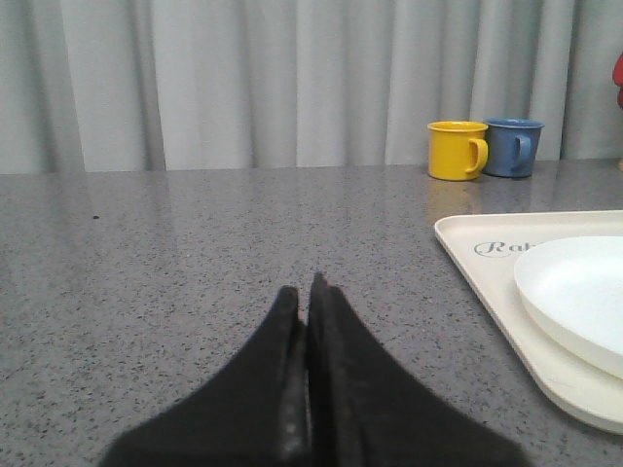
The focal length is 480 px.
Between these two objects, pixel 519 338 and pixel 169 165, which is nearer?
pixel 519 338

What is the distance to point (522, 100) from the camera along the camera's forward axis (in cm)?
74.6

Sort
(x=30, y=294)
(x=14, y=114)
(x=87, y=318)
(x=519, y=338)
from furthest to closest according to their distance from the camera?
(x=14, y=114), (x=30, y=294), (x=87, y=318), (x=519, y=338)

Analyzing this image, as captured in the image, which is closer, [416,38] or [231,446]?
[231,446]

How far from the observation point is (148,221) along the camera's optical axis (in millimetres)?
508

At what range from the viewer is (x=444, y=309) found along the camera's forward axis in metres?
0.32

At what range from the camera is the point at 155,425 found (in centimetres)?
6.1

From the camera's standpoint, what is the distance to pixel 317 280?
139 millimetres

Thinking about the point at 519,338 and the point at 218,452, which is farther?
the point at 519,338

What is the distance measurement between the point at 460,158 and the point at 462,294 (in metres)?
0.34

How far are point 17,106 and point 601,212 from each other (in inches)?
28.88

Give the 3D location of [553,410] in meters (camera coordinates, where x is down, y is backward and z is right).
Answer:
(0.094, -0.228, 0.114)

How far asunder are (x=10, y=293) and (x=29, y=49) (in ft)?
1.48

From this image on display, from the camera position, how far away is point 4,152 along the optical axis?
0.69 metres

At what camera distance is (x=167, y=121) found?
0.69 meters

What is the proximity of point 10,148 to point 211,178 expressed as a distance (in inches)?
11.51

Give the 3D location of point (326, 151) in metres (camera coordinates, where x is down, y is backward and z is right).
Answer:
(-0.092, -0.720, 0.022)

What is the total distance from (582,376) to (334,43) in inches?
21.36

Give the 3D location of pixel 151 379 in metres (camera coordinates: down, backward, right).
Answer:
(0.090, -0.258, -0.086)

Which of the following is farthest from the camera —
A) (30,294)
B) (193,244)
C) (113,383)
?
(193,244)

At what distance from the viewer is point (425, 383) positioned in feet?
0.81

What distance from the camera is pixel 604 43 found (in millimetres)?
715

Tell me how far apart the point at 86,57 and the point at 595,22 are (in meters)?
0.73
